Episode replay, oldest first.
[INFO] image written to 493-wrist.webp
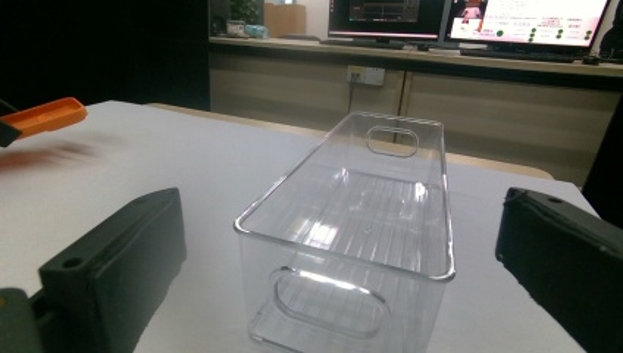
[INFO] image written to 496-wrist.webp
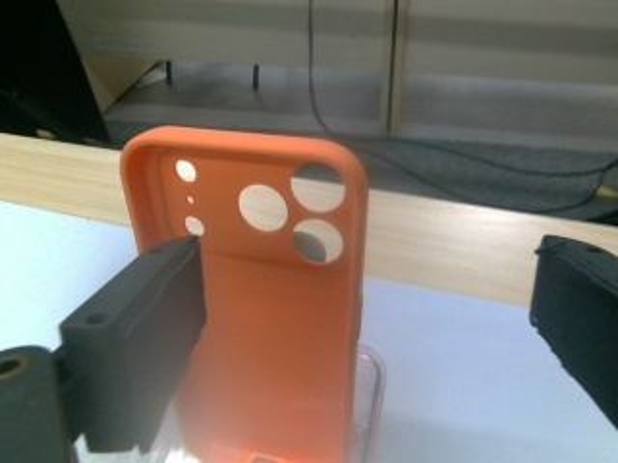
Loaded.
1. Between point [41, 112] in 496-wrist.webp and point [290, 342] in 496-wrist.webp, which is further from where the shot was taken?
point [41, 112] in 496-wrist.webp
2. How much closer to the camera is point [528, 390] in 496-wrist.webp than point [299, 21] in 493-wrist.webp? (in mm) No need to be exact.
3904
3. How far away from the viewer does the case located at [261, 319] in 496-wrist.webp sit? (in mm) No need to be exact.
154
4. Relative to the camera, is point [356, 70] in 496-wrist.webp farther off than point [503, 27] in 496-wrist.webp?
Yes
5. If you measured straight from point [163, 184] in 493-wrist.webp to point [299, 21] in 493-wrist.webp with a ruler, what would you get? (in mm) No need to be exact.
4272
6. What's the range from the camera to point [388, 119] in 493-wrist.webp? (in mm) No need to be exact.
356
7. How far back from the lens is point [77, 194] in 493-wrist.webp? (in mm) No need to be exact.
311
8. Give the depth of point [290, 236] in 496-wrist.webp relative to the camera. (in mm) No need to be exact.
135
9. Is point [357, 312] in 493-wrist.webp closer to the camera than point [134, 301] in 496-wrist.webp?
No
